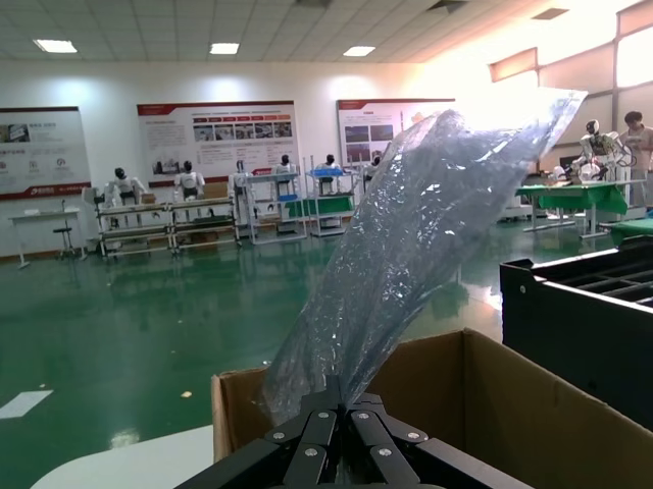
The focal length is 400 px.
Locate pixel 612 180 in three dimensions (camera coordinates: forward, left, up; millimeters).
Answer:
(5007, -3652, 784)

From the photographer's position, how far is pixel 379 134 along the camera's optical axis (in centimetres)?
771.8

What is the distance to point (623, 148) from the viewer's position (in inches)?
198.44

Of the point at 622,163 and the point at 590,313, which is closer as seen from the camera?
the point at 590,313

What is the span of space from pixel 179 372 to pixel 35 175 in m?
5.66

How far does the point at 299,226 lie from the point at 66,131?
3991 mm

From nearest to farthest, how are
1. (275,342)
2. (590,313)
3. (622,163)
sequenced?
1. (590,313)
2. (275,342)
3. (622,163)

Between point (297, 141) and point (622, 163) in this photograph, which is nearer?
point (622, 163)

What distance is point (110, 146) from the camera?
6610 millimetres

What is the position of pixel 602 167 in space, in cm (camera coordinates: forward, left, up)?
(517.6, -364.1, 98.3)

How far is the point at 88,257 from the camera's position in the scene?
6224 millimetres

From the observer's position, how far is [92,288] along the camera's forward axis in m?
4.28

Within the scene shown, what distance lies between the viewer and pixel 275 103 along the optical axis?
738.6cm

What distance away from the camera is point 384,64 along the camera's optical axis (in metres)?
7.86

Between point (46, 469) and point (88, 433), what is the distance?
216 mm

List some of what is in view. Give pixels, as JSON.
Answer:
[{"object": "packaging", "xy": [408, 255]}]

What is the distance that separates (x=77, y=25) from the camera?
17.870 ft

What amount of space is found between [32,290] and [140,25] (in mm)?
3863
